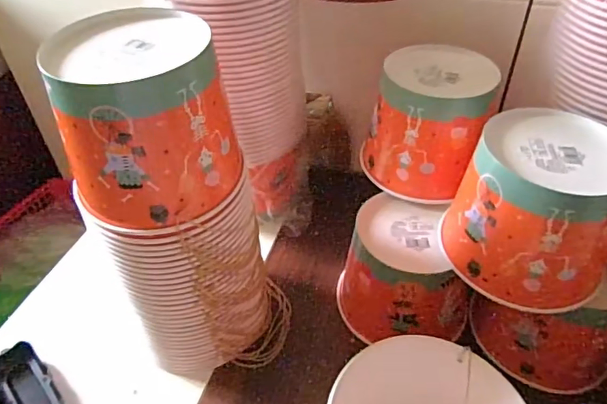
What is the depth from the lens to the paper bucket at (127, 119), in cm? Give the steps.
Edge pixels: (114, 10), (170, 228)
True size parallel to the image plane ≈ 19.1 cm
Size in pixels = √((170 - 114)² + (228 - 10)²) = 225 px
Focal length ≈ 470 px
Depth = focal length × true size / size in pixels = 470 × 19.1 / 225 = 39.9 cm
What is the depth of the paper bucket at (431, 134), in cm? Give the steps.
Edge pixels: (451, 45), (410, 201)
True size parallel to the image plane ≈ 19.7 cm
Size in pixels = √((451 - 410)² + (201 - 45)²) = 161 px
Depth = focal length × true size / size in pixels = 470 × 19.7 / 161 = 57.5 cm
